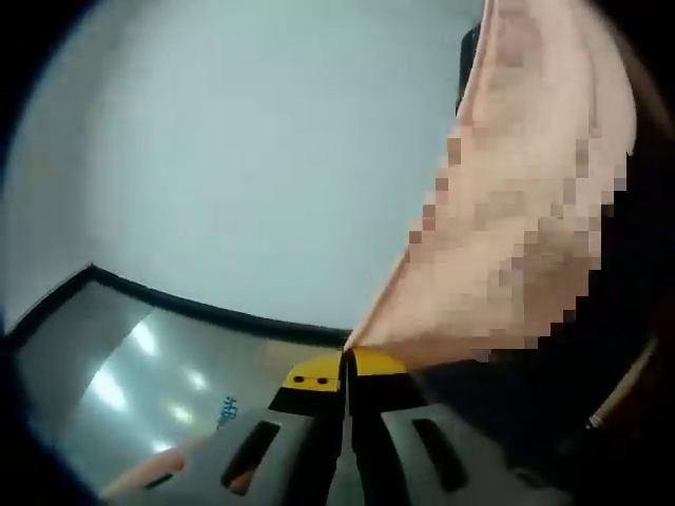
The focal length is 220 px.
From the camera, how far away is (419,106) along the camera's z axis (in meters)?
0.580

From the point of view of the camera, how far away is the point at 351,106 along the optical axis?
568 mm

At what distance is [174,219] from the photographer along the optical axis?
0.611 meters

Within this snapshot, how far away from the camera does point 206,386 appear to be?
17.64 inches

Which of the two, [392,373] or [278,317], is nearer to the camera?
[392,373]

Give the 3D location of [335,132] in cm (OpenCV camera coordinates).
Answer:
(-2.2, -35.8, 59.2)

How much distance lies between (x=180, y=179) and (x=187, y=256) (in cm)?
27.4

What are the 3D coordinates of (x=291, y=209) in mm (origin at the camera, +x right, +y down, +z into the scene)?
(-157, -134, 657)

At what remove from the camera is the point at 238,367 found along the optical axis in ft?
1.834

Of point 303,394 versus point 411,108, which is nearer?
point 303,394

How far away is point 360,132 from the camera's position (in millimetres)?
599

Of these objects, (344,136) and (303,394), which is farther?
(344,136)

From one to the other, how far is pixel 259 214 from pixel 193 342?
48.5 cm

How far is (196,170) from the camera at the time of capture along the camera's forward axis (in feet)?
1.878

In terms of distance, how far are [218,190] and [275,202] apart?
19.7 cm

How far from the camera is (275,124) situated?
22.20 inches

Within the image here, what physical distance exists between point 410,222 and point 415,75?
20.53 inches
